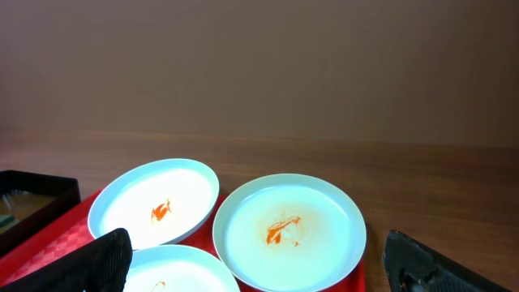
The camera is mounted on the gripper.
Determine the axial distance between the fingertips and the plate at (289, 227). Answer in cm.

19.3 centimetres

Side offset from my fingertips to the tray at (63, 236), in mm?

left 267 millimetres

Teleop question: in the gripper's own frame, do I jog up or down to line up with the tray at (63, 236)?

down

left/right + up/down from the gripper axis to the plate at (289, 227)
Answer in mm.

right 40 millimetres / down 166 millimetres

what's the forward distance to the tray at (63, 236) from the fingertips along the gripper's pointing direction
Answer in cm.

20.0 centimetres

